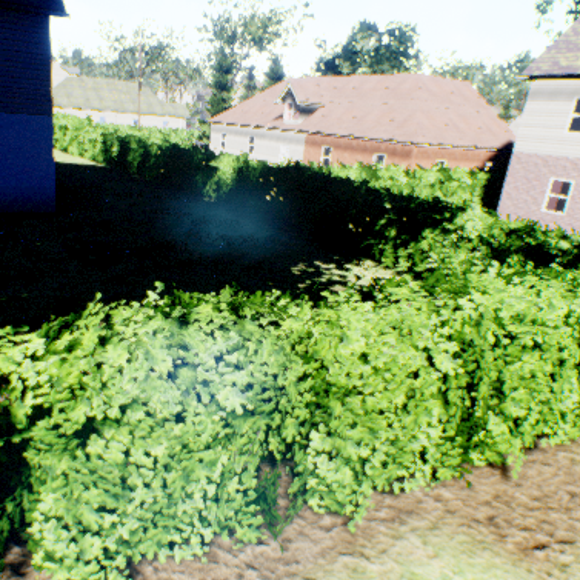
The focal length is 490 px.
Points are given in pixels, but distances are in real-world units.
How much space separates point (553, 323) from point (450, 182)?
2250 cm

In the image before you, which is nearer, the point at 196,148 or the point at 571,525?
the point at 571,525

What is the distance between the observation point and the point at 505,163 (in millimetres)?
36222

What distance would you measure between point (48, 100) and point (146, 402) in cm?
1664

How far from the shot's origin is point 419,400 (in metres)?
5.28

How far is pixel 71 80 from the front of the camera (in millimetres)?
68137

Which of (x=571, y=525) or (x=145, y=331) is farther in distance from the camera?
(x=571, y=525)

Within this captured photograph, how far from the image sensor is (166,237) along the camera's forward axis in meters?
16.1

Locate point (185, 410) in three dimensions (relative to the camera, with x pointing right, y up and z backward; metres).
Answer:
(-0.88, -0.98, -3.96)

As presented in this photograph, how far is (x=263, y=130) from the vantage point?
41794mm

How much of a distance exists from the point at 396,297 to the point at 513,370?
173 centimetres

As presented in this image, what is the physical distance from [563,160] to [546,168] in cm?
75

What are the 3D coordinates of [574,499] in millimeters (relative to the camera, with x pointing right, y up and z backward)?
(3347, -2511, -6532)

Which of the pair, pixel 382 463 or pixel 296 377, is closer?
pixel 296 377

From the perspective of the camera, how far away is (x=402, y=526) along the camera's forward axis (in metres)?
5.56

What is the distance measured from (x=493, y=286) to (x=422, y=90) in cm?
3129

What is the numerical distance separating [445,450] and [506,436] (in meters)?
1.20

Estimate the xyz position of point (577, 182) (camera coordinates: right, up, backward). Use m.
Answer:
(12.48, 4.81, -23.93)

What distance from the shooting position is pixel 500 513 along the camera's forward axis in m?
6.05

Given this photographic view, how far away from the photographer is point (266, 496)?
512 centimetres

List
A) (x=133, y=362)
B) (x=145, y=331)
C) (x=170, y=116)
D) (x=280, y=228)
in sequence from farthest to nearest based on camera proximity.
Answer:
1. (x=170, y=116)
2. (x=280, y=228)
3. (x=145, y=331)
4. (x=133, y=362)

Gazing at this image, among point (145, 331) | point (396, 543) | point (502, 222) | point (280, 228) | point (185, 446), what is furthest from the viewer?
point (280, 228)

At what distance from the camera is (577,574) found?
540 centimetres
